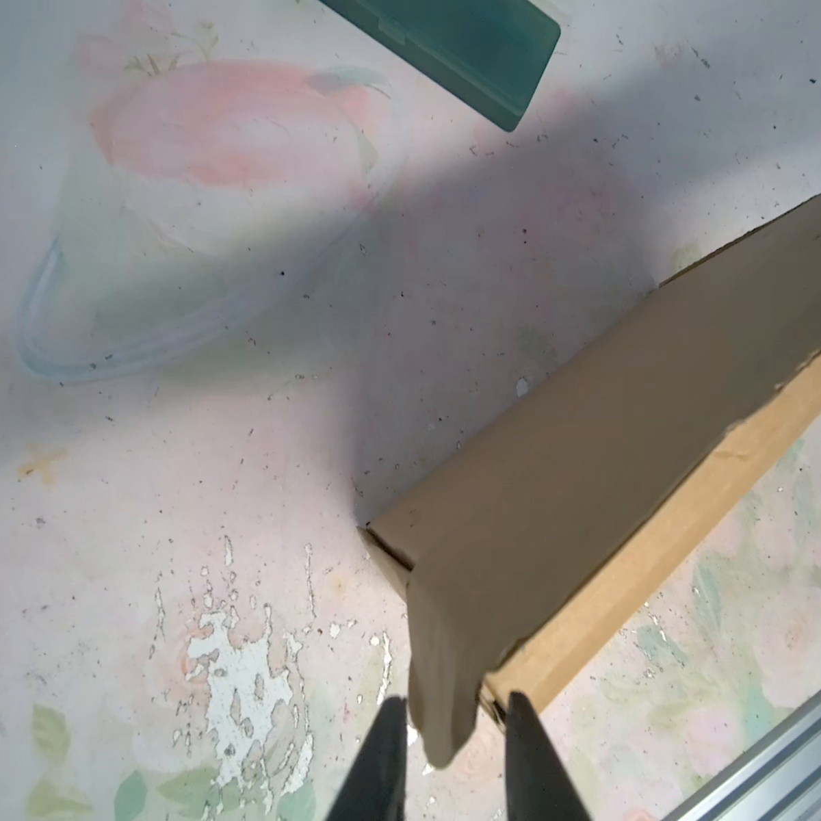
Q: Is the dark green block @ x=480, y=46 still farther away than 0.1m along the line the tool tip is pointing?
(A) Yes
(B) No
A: A
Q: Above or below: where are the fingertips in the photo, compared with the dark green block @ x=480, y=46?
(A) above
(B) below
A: B
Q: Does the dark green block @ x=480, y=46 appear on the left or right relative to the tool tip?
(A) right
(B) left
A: A
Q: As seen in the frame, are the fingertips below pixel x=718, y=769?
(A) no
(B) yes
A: A
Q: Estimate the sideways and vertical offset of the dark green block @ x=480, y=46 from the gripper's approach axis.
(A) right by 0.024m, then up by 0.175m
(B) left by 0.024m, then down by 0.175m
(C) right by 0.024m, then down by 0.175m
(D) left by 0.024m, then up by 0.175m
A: A
